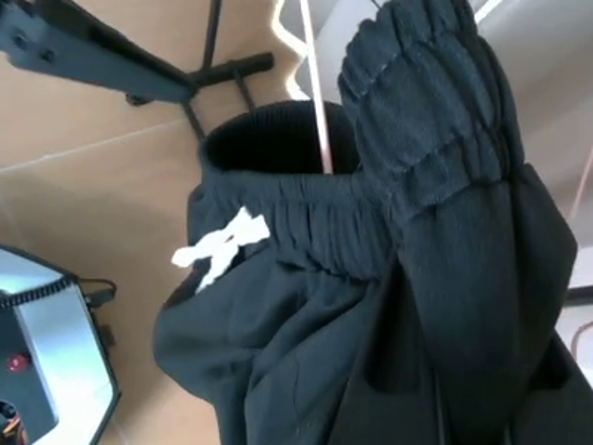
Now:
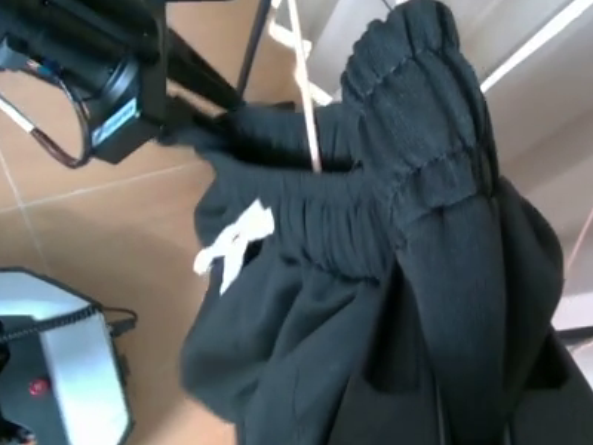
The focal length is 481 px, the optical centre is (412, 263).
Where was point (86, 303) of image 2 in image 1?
[60, 275]
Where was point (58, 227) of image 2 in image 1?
[29, 196]
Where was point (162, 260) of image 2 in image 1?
[140, 228]
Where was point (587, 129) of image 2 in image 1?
[582, 69]
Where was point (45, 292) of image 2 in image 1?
[15, 266]
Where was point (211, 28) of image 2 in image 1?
out of view
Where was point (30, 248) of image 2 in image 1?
[1, 219]
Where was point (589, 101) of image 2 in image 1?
[584, 37]
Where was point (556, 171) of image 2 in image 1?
[549, 117]
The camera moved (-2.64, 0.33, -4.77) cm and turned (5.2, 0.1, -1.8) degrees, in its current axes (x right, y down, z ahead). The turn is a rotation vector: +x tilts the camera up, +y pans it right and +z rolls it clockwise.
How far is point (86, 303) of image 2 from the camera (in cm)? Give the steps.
Match in image 1: (60, 275)
Lens distortion: small
With the camera's turn undone = (60, 275) rotated by (-5.2, -0.1, 1.8) degrees = (56, 308)
Shift in x = 56 − 86 = -30 px
Pixels from centre = 56 − 412 = -356 px
Depth = (focal length × move right − pixels from centre × move ahead) ÷ shift = (481 × (-2.64) − (-356) × (-4.77)) ÷ (-30) = (-1269.84 − 1698.12) ÷ (-30) = -2967.96 ÷ (-30) = 98.9 cm
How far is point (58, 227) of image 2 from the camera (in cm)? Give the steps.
Match in image 1: (29, 196)
Lens distortion: too large to triangulate
Depth ≈ 117.8 cm
